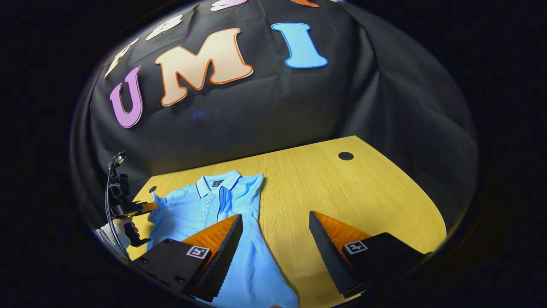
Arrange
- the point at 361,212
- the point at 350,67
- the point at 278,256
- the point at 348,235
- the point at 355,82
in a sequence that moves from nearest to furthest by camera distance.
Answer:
the point at 348,235
the point at 278,256
the point at 361,212
the point at 350,67
the point at 355,82

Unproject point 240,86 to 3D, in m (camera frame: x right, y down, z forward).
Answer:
(-0.111, -0.264, 0.386)

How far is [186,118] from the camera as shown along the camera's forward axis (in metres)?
0.404

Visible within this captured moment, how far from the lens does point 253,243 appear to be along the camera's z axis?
21.7cm

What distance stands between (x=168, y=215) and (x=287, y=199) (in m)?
0.370

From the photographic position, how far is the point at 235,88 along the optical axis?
387 millimetres

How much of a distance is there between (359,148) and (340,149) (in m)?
0.076

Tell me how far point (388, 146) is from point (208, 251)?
0.917m

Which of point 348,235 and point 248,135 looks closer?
point 348,235

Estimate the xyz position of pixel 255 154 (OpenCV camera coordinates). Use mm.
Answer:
(-72, -13, 539)

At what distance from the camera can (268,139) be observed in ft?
1.671

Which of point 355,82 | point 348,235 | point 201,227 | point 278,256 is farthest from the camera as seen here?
point 355,82

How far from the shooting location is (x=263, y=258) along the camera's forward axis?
18.5 cm

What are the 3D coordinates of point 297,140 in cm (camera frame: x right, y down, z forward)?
(9.4, -7.6, 53.4)

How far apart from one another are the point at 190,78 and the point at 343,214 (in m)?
0.626

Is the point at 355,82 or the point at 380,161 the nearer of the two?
the point at 380,161

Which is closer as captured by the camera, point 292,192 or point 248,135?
point 292,192

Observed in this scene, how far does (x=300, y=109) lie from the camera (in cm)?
46.3

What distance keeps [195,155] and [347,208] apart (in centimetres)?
55.8

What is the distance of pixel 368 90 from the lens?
0.458 meters

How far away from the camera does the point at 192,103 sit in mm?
378

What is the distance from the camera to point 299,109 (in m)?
0.463

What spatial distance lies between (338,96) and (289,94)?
8.18 inches
